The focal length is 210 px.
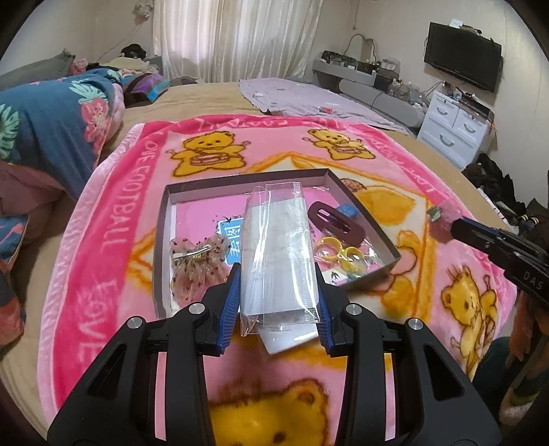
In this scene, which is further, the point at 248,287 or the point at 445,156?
the point at 445,156

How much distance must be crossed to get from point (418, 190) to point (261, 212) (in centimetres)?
51.7

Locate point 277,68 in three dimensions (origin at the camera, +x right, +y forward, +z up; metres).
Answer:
(0.049, 2.262, 1.963)

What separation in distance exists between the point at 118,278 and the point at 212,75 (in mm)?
2638

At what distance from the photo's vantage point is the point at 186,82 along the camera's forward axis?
1.80 metres

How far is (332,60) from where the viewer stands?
7.268 ft

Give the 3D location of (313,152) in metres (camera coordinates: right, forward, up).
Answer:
(0.102, 0.522, 0.171)

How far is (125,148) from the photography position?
0.43m

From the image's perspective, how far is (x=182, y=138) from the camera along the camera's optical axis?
1.716 feet

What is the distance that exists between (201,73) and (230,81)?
1.249 ft

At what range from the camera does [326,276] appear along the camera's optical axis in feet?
0.86

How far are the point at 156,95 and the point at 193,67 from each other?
5.125ft

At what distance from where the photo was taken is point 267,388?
156 mm

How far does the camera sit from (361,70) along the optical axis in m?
1.90

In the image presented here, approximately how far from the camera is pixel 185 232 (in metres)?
0.29

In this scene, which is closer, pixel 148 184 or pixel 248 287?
pixel 248 287

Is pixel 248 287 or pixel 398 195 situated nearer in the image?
pixel 248 287
